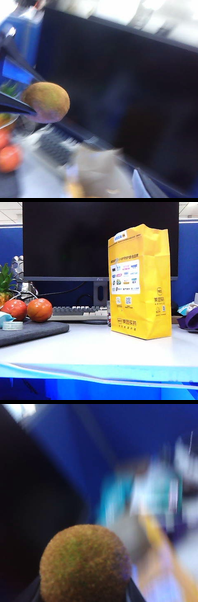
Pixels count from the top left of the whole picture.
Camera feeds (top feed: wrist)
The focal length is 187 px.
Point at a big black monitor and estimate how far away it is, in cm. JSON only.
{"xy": [123, 95], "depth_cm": 53.2}
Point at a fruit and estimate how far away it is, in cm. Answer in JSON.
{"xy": [46, 102], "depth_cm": 23.4}
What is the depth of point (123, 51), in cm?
50.0
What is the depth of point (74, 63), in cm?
59.0
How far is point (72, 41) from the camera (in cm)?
57.3
